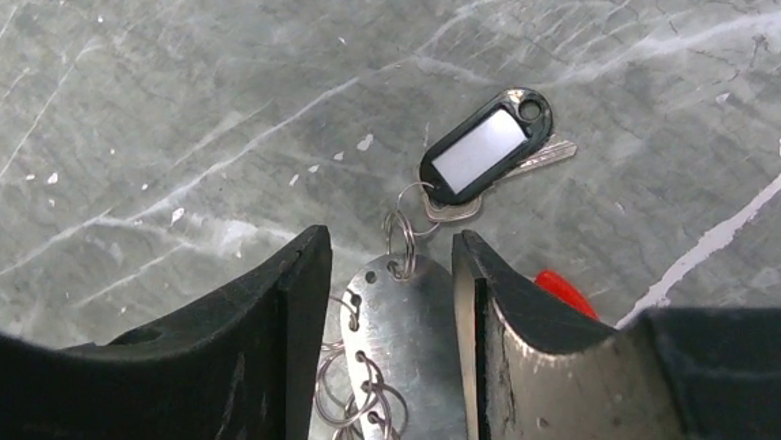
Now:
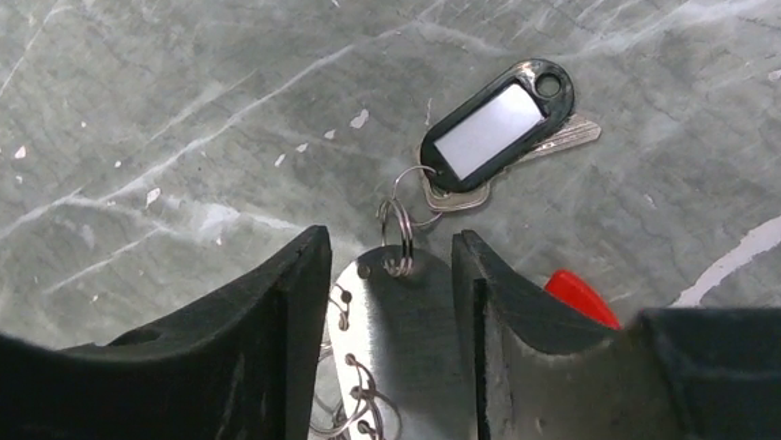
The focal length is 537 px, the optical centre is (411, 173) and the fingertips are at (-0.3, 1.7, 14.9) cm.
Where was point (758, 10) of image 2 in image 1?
[705, 43]
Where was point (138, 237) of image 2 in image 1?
[163, 253]
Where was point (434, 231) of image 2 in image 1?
[433, 240]
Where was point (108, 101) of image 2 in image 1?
[135, 130]
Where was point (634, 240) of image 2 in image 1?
[608, 243]
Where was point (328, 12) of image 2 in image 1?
[336, 49]
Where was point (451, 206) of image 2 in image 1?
[447, 217]
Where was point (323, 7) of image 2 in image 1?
[331, 44]
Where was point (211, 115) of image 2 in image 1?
[231, 140]
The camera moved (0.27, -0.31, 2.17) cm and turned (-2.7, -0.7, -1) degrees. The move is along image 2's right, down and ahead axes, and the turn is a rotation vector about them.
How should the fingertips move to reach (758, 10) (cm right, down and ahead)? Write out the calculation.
Match in image 1: (705, 43)
Lens distortion: small
With the camera's turn undone = (705, 43) rotated by (2.7, 0.7, 1) degrees = (720, 20)
Disparity in x = 720 - 758 = -38 px
Pixels from centre = 720 - 411 = 309 px
Depth = (focal length × move right - pixels from centre × move ahead) / disparity = (537 × 0.27 - 309 × 2.17) / (-38) = (144.99 - 670.53) / (-38) = -525.54 / (-38) = 13.8 cm
Right of the camera = (x - centre x) × depth / focal length = (758 - 411) × 13.8 / 537 = 8.9 cm
Down from the camera = (y - centre y) × depth / focal length = (10 - 173) × 13.8 / 537 = -4.2 cm
From the fingertips = (right, down, depth) - fingertips = (8.9, -4.2, 13.8) - (-0.3, 1.7, 14.9) = (9.2, -5.9, -1.1) cm
Would closing now pinch that exact spot? no
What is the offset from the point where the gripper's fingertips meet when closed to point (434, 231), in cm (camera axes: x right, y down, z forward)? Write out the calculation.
Match in image 1: (433, 240)
Lens distortion: small
With the camera's turn undone = (433, 240) rotated by (2.7, 0.7, 1) degrees = (439, 215)
Disparity in y = 215 - 231 = -16 px
Pixels from centre = 215 - 173 = 42 px
Depth = (focal length × move down - pixels from centre × move ahead) / disparity = (537 × (-0.31) - 42 × 2.17) / (-16) = (-166.47 - 91.14) / (-16) = -257.61 / (-16) = 16.1 cm
Right of the camera = (x - centre x) × depth / focal length = (434 - 411) × 16.1 / 537 = 0.7 cm
Down from the camera = (y - centre y) × depth / focal length = (231 - 173) × 16.1 / 537 = 1.7 cm
From the fingertips = (right, down, depth) - fingertips = (0.7, 1.7, 16.1) - (-0.3, 1.7, 14.9) = (1.0, 0.0, 1.2) cm
Would closing now pinch that exact spot? maybe
